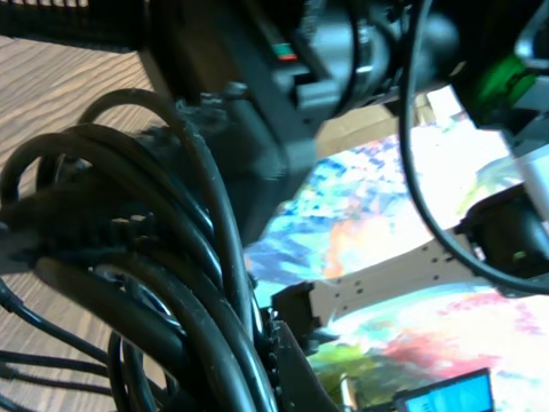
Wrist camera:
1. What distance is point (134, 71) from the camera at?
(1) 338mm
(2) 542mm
(2) 542mm
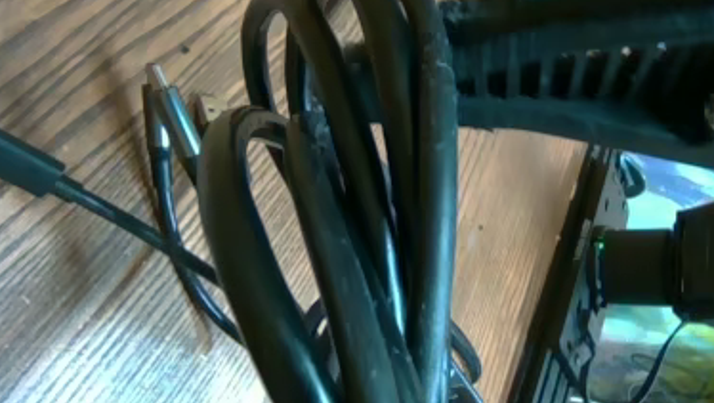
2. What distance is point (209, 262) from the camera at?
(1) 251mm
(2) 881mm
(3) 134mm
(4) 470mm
(1) 251mm
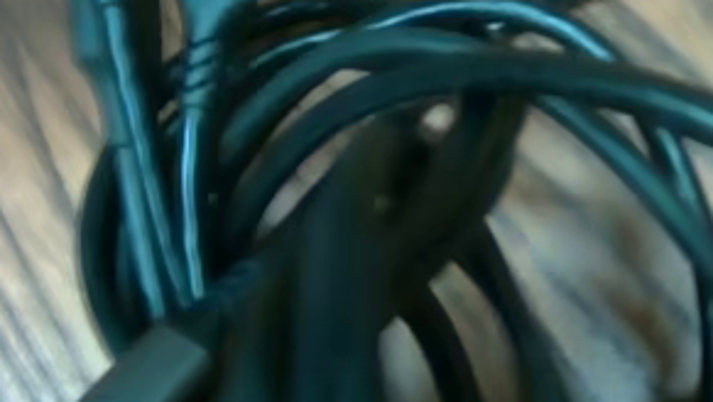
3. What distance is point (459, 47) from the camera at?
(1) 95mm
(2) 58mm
(1) 95mm
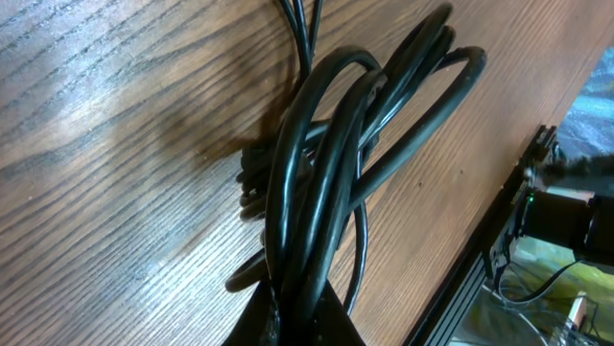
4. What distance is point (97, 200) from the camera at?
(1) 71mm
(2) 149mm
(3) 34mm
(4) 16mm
(2) 149mm
